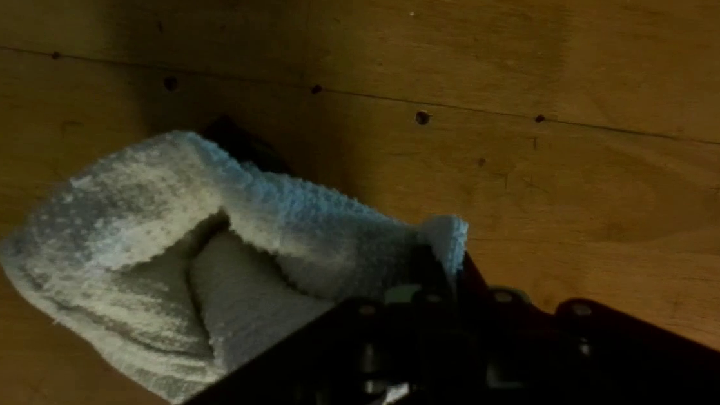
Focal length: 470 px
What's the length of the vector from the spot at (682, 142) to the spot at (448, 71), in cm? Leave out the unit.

16.7

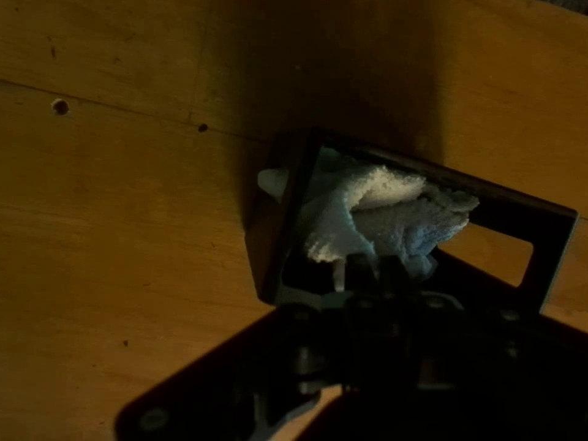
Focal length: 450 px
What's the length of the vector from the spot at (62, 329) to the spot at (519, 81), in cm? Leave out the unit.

37.6

